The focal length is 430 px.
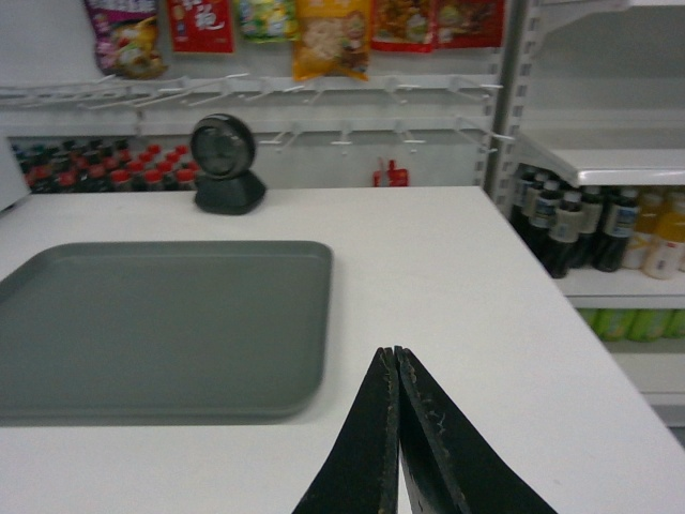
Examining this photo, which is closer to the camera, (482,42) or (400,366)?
(400,366)

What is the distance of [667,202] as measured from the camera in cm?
98.4

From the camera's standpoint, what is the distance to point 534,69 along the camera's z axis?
1.05m

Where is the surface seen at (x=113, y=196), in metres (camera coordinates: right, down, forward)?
(-0.394, -0.113, 0.712)

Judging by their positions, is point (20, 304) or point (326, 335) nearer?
point (326, 335)

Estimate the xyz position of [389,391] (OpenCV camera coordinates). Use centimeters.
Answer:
(0.7, 2.5, 8.2)

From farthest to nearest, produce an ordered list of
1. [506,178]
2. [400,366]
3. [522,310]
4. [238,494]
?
[506,178]
[522,310]
[238,494]
[400,366]

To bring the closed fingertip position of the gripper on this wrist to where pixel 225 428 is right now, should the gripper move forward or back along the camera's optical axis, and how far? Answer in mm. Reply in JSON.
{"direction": "forward", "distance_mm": 210}

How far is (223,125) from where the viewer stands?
1.937ft

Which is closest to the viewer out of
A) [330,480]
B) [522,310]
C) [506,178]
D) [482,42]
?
[330,480]

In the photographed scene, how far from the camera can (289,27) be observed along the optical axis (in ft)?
3.11

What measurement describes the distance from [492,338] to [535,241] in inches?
29.52

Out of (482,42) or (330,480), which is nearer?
(330,480)

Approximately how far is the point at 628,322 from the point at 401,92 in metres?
0.88

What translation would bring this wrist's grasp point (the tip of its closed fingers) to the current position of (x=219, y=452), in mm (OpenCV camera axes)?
(-99, 107, 192)

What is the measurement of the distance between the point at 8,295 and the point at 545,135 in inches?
42.92

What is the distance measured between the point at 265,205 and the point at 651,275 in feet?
3.08

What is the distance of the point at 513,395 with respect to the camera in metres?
0.34

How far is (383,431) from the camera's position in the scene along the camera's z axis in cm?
7.2

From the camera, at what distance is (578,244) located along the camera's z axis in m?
1.04

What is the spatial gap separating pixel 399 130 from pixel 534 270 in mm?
705

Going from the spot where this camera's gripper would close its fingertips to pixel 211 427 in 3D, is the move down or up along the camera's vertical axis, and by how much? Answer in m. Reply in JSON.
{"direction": "down", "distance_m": 0.097}

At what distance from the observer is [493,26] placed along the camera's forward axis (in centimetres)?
95.1

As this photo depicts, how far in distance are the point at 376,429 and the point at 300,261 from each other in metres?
0.44

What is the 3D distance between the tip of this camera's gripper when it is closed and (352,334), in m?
0.30

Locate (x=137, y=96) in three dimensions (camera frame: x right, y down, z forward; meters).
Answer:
(-0.524, -0.412, 1.051)

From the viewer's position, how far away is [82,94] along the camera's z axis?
1037 millimetres
